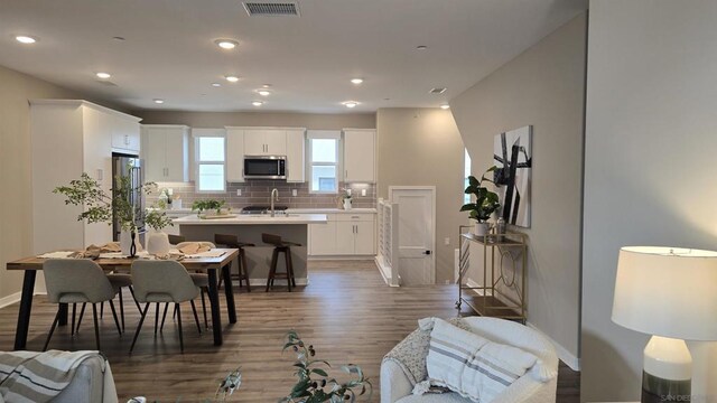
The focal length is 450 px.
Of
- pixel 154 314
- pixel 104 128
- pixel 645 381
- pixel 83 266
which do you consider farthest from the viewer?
pixel 104 128

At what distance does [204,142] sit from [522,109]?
591cm

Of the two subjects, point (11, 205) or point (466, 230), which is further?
point (466, 230)

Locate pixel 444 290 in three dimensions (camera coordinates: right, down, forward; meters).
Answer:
(1.10, 1.14, 5.73)

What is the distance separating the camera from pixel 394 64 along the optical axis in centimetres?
474

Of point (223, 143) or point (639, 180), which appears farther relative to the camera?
point (223, 143)

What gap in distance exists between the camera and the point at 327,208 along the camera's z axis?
843 cm

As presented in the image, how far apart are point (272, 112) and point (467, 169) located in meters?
3.67

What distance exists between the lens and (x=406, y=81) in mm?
5523

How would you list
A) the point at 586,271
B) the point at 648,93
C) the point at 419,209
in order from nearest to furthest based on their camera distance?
the point at 648,93, the point at 586,271, the point at 419,209

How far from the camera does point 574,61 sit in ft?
11.1

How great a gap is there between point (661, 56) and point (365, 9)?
1.95 m

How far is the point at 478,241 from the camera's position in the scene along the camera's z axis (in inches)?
171

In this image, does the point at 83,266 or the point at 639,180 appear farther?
the point at 83,266

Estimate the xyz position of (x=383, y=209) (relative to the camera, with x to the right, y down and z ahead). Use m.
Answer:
(0.39, 0.13, 7.00)

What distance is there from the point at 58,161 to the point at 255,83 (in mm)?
2570

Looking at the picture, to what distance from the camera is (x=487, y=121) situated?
532 cm

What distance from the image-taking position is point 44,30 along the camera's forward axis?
374 cm

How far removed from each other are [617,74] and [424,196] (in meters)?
5.50

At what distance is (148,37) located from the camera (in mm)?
3883

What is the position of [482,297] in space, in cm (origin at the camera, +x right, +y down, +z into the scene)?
(139, 108, 504)

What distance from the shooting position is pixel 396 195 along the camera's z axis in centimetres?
767

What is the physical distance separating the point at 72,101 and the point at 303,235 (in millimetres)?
3243
